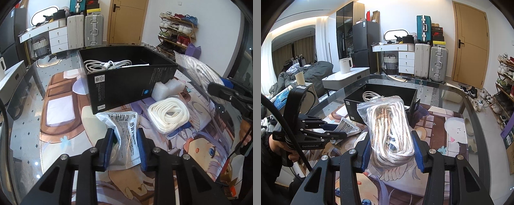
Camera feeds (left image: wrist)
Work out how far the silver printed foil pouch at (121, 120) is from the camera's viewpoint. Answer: The depth is 13.1 cm.
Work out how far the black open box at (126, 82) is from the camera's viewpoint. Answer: The depth is 13.7 cm.
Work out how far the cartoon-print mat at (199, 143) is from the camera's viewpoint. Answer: The depth is 13.6 cm.
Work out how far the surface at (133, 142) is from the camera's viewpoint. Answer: The depth is 11.9 cm.
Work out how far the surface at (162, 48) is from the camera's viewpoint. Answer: The depth is 153.0 cm.
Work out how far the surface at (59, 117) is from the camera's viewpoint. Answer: The depth is 14.0 cm.
